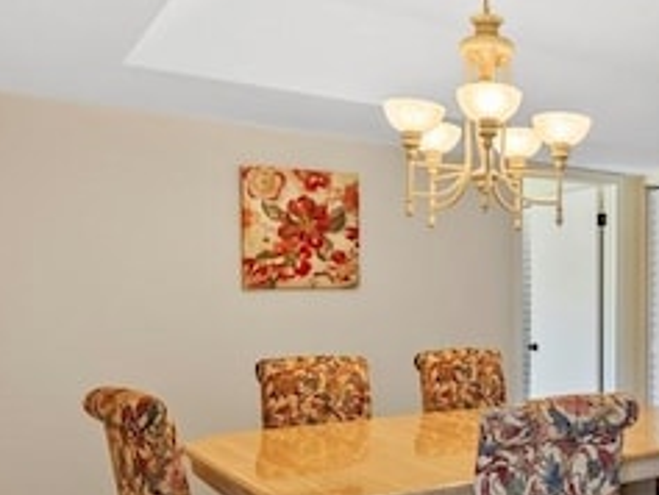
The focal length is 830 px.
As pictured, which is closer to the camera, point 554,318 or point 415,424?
point 415,424

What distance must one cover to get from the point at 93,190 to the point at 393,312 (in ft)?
5.02

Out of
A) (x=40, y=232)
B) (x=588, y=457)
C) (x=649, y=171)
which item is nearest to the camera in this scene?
(x=588, y=457)

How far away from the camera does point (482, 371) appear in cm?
367

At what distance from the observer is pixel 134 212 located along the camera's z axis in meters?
3.98

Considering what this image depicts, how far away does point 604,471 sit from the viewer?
1.87 meters

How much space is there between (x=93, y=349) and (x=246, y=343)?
653 millimetres

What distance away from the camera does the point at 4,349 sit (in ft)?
12.4

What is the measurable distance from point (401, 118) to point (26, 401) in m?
2.19

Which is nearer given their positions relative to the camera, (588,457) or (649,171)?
(588,457)

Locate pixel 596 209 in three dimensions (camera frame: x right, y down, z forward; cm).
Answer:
(177, -26, 532)

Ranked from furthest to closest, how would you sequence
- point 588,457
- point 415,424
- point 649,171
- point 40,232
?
1. point 649,171
2. point 40,232
3. point 415,424
4. point 588,457

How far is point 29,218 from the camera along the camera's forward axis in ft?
12.5

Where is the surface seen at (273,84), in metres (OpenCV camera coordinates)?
(-0.19, -0.63, 3.47)

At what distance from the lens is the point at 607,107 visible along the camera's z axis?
3.98m

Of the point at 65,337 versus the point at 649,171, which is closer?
the point at 65,337

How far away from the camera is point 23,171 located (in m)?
3.82

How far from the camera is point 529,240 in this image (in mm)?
5623

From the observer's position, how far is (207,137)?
13.5 feet

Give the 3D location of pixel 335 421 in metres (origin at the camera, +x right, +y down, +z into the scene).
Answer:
(0.04, 0.69, 3.34)

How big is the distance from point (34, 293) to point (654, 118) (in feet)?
9.86

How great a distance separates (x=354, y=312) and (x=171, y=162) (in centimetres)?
113

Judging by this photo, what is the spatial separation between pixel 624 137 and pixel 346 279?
1627 mm
